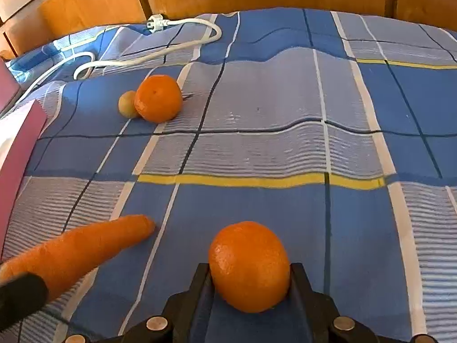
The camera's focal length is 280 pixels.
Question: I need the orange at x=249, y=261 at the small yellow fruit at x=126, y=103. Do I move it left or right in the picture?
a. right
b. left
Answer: b

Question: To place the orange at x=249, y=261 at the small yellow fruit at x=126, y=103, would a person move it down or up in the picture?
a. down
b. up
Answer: b

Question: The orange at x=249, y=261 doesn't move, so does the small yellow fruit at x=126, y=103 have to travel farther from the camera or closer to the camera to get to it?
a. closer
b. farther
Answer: a

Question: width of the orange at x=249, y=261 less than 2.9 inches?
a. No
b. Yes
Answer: b

